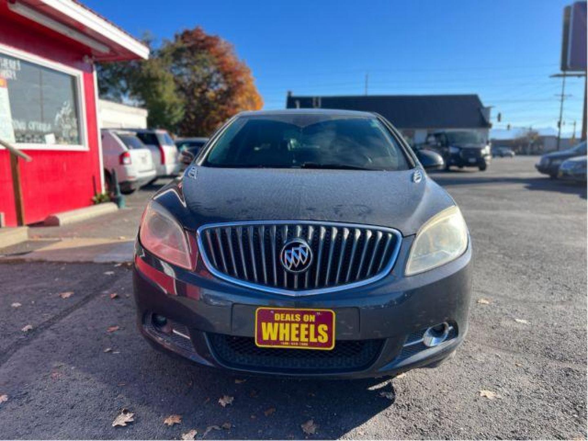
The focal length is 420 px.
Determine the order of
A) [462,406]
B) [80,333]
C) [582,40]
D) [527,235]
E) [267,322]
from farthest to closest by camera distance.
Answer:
[582,40], [527,235], [80,333], [462,406], [267,322]

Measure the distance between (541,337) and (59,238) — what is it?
5751 millimetres

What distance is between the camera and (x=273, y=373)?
6.30ft

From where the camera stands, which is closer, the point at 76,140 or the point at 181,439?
the point at 181,439

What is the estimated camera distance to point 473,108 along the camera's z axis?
185 feet

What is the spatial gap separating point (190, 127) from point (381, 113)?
104 feet

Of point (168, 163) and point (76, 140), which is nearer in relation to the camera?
point (76, 140)

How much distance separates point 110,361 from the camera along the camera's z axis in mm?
2621

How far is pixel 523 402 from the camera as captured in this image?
7.38ft

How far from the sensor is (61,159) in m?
7.31

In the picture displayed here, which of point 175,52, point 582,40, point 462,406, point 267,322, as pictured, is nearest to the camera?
point 267,322

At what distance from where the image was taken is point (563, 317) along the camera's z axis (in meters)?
3.36

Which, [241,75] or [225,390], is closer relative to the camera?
[225,390]

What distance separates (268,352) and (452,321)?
909 mm

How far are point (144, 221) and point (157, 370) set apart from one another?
90 cm

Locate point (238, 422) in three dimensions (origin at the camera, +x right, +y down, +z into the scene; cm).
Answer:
(-27, 100, 207)

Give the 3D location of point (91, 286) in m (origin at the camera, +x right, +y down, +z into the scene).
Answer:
(-1.92, 0.62, 3.97)

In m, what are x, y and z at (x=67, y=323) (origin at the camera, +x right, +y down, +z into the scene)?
(-1.72, 0.78, 3.18)

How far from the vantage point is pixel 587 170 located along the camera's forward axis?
1273 centimetres

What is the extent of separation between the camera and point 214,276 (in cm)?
194

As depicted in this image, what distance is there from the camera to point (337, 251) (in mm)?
1935

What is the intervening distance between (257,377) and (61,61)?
7.57 metres

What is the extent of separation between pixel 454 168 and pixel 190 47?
24904mm
